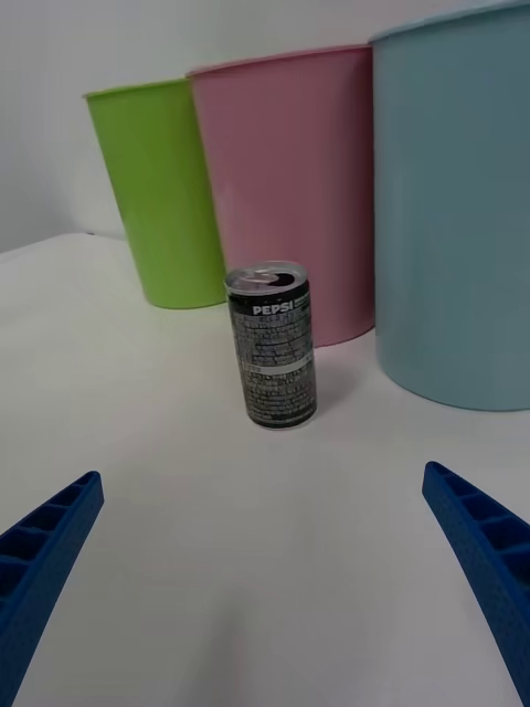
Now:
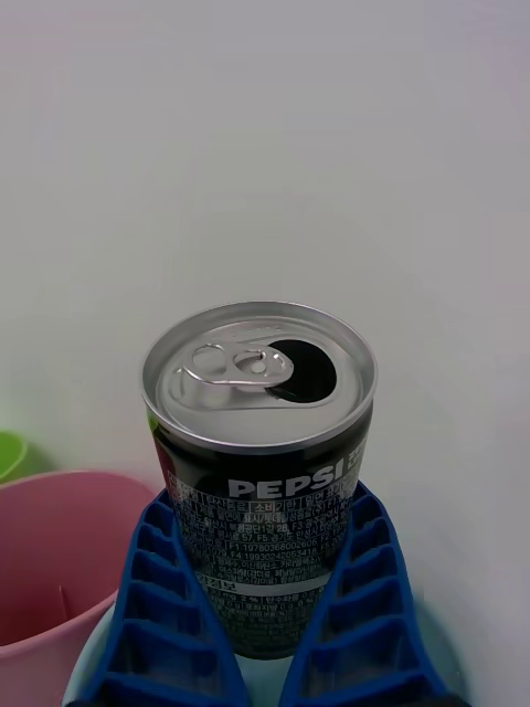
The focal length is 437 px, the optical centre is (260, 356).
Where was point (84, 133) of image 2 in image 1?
out of view
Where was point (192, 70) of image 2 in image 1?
out of view
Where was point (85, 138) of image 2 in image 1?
out of view
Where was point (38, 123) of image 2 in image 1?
out of view
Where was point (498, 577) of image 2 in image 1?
out of view
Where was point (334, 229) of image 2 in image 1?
out of view
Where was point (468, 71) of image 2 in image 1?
out of view
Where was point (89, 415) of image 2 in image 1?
[295, 21]
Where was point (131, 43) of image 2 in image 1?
out of view
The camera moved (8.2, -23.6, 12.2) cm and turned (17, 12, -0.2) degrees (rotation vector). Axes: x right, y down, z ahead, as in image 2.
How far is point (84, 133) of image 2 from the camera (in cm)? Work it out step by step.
In image 1: out of view, so can't triangulate
Estimated depth: about 29.0 cm
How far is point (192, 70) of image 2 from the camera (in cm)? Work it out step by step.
In image 1: out of view, so can't triangulate
Estimated depth: about 24.3 cm
